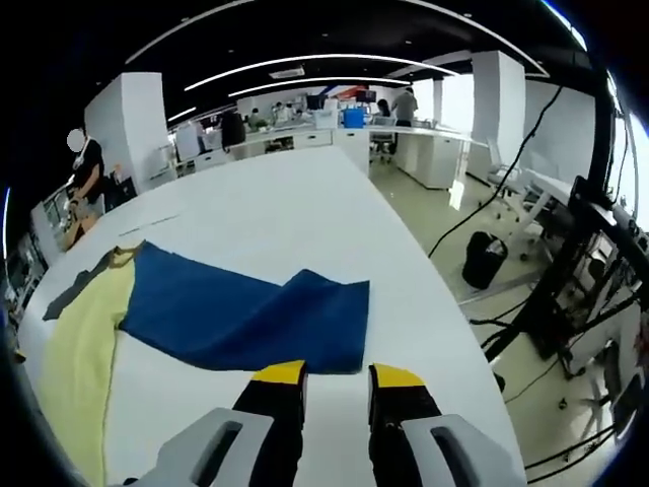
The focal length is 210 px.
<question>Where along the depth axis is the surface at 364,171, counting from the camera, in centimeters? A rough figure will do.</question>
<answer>223</answer>
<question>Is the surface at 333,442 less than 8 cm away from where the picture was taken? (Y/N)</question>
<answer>N</answer>
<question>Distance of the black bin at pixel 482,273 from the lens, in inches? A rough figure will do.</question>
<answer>43</answer>
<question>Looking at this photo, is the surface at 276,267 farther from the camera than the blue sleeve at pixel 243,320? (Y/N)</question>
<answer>Y</answer>
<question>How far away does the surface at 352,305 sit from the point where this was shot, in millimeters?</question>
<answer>187</answer>
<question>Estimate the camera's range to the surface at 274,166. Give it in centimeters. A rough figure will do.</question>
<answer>65</answer>
